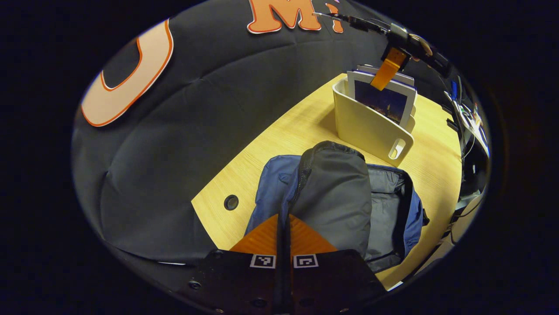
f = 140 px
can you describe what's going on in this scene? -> a fisheye view looks down on a light wooden table with an open blue and dark grey bag and a pale bin holding some flat items. a gripper with orange fingers and black-and-white markers is at the bottom edge. behind the table there's dark fabric with big orange and white letters on it.
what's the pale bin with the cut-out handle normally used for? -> holding and organizing things
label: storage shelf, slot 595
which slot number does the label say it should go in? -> slot 595
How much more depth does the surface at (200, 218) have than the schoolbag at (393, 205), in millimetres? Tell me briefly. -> The surface at (200, 218) is farther by 175 millimeters.
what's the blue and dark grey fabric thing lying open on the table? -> a backpack
